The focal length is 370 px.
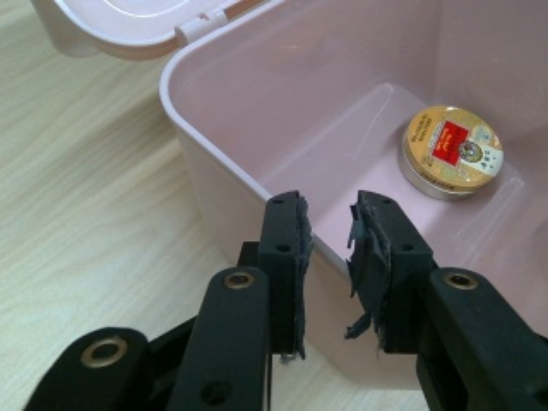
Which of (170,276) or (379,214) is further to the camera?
(170,276)

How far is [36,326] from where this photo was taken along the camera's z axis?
21.3cm

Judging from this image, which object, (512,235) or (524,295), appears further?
(512,235)

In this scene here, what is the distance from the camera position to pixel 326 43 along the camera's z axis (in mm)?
208

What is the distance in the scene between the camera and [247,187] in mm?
98

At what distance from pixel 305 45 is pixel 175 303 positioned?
16.2cm

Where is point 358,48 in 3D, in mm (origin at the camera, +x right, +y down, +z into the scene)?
(56, -103, 241)

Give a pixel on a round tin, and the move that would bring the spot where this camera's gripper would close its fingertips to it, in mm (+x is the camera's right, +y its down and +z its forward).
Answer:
(451, 153), offset (106, -44, 138)

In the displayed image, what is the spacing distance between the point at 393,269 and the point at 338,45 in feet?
0.590

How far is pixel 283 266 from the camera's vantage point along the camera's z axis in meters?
0.076

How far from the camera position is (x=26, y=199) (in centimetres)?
24.7

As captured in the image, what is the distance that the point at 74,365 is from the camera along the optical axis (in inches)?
2.25

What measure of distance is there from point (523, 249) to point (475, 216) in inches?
1.49

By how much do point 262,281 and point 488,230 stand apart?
237mm

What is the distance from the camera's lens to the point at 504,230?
252 mm

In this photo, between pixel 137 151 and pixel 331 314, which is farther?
pixel 137 151

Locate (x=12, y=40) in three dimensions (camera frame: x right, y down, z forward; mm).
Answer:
(-210, -133, 312)

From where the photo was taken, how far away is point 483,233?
250 mm
